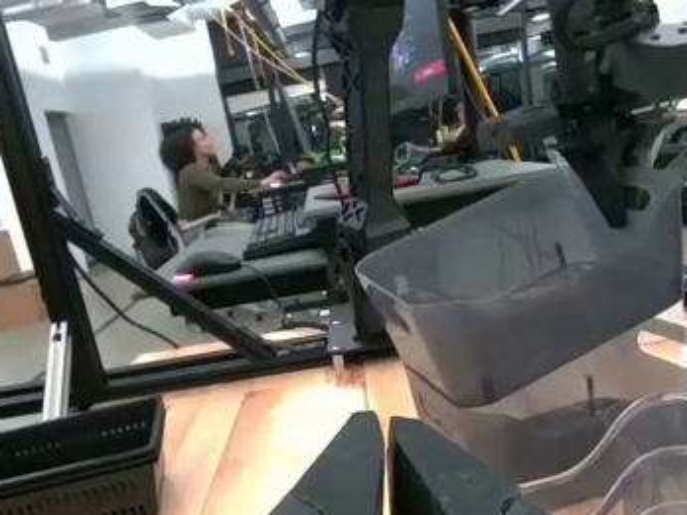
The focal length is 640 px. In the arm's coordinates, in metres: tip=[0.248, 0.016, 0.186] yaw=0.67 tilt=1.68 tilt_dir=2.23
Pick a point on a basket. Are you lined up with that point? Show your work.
Basket: at (60, 478)
Spot straight below the gripper: below the image
Gap right in the image ~ -0.242 m
Gap up in the image ~ 0.328 m
Image right, in the arm's axes = (cos(yaw), sin(yaw)) = (cos(0.67), sin(0.67)) = (0.784, 0.621)
Image up, in the arm's axes = (-sin(yaw), cos(yaw)) = (-0.621, 0.784)
Move = gap right * image right + gap up * image up = -0.242 * (0.784, 0.621) + 0.328 * (-0.621, 0.784) = (-0.393, 0.107) m
Target = tip + move = (0.248, 0.016) + (-0.393, 0.107) = (-0.145, 0.123) m
Distance to move = sqrt((-0.393)**2 + 0.107**2) = 0.407 m
Lined up (within 0.02 m)? 0.407 >= 0.02, so no
